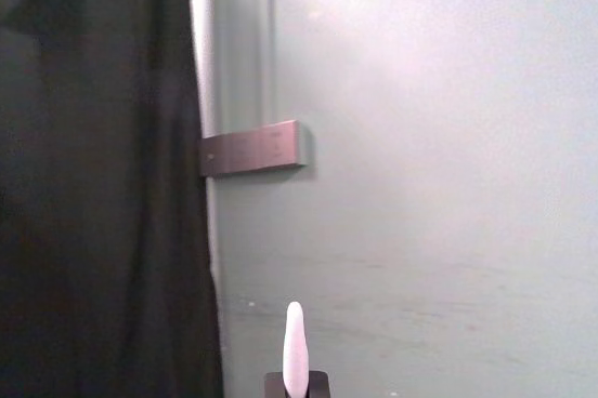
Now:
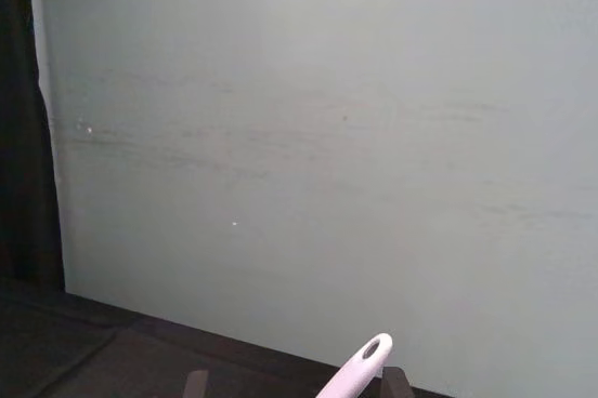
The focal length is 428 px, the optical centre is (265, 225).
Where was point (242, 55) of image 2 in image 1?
[388, 235]
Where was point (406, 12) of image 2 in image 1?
[551, 186]
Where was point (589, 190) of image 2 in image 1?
out of view
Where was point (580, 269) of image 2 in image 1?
out of view
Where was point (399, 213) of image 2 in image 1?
[587, 390]
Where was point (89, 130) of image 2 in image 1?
[251, 304]
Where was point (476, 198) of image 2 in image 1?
out of view
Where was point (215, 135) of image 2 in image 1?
[367, 307]
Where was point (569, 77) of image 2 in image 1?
out of view
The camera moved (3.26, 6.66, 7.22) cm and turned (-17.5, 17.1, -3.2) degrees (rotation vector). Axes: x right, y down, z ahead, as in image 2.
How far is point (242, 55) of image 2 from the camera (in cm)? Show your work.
Match in image 1: (388, 235)
Lens distortion: small
Corrected for the turn = (388, 235) rotated by (17.5, -17.1, 3.2) degrees = (261, 106)
Parallax in y = 106 - 55 = 51 px
Pixels from centre = 106 - 225 = -119 px
Depth = (focal length · move down - pixels from centre · move ahead) / parallax = (428 · 6.66 - (-119) · 7.22) / 51 = (2850.48 - (-859.18)) / 51 = 3709.66 / 51 = 72.7 cm
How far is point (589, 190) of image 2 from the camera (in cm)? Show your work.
Match in image 1: out of view, so can't triangulate
Depth by eye ≈ 61.1 cm
